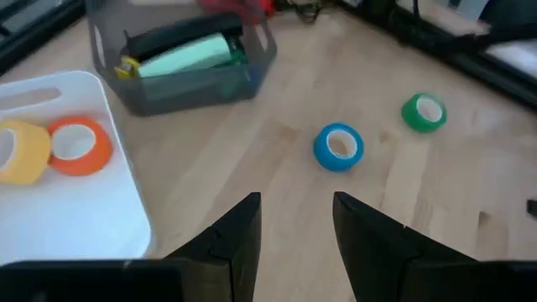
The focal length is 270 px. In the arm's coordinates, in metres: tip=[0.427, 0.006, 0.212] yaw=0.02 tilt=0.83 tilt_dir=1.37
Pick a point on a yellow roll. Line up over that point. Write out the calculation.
Yellow roll: pixel (21, 151)
Going straight down, the gripper lands at: (236, 254)
Gap right in the image ≈ -0.210 m
Gap up in the image ≈ 0.080 m
Image right, in the arm's axes = (cos(yaw), sin(yaw)) = (cos(0.02), sin(0.02)) = (1.000, 0.020)
Image up, in the arm's axes = (-sin(yaw), cos(yaw)) = (-0.020, 1.000)
Move = gap right × image right + gap up × image up = -0.210 × (1.000, 0.020) + 0.080 × (-0.020, 1.000) = (-0.212, 0.076) m
Goal = tip + move = (0.427, 0.006) + (-0.212, 0.076) = (0.215, 0.082) m
Length of the move = √((-0.212)² + 0.076²) = 0.225 m
Already lined up (within 0.02 m)? 0.225 ≥ 0.02, so no
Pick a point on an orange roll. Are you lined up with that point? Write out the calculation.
Orange roll: pixel (78, 145)
Going straight down, the gripper lands at: (236, 254)
Gap right in the image ≈ -0.177 m
Gap up in the image ≈ 0.102 m
Image right, in the arm's axes = (cos(yaw), sin(yaw)) = (cos(0.02), sin(0.02)) = (1.000, 0.020)
Image up, in the arm's axes = (-sin(yaw), cos(yaw)) = (-0.020, 1.000)
Move = gap right × image right + gap up × image up = -0.177 × (1.000, 0.020) + 0.102 × (-0.020, 1.000) = (-0.179, 0.098) m
Goal = tip + move = (0.427, 0.006) + (-0.179, 0.098) = (0.248, 0.104) m
Length of the move = √((-0.179)² + 0.098²) = 0.204 m
Lined up (within 0.02 m)? 0.204 ≥ 0.02, so no
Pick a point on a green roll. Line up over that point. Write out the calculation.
Green roll: pixel (424, 113)
Going straight down, the gripper lands at: (236, 254)
Gap right in the image ≈ 0.266 m
Gap up in the image ≈ 0.201 m
Image right, in the arm's axes = (cos(yaw), sin(yaw)) = (cos(0.02), sin(0.02)) = (1.000, 0.020)
Image up, in the arm's axes = (-sin(yaw), cos(yaw)) = (-0.020, 1.000)
Move = gap right × image right + gap up × image up = 0.266 × (1.000, 0.020) + 0.201 × (-0.020, 1.000) = (0.262, 0.206) m
Goal = tip + move = (0.427, 0.006) + (0.262, 0.206) = (0.689, 0.212) m
Length of the move = √(0.262² + 0.206²) = 0.333 m
Already lined up (within 0.02 m)? 0.333 ≥ 0.02, so no
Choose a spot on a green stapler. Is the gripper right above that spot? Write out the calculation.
Green stapler: pixel (185, 54)
Going straight down, the gripper lands at: (236, 254)
Gap right in the image ≈ -0.081 m
Gap up in the image ≈ 0.223 m
Image right, in the arm's axes = (cos(yaw), sin(yaw)) = (cos(0.02), sin(0.02)) = (1.000, 0.020)
Image up, in the arm's axes = (-sin(yaw), cos(yaw)) = (-0.020, 1.000)
Move = gap right × image right + gap up × image up = -0.081 × (1.000, 0.020) + 0.223 × (-0.020, 1.000) = (-0.085, 0.221) m
Goal = tip + move = (0.427, 0.006) + (-0.085, 0.221) = (0.342, 0.227) m
Length of the move = √((-0.085)² + 0.221²) = 0.237 m
Lined up (within 0.02 m)? 0.237 ≥ 0.02, so no
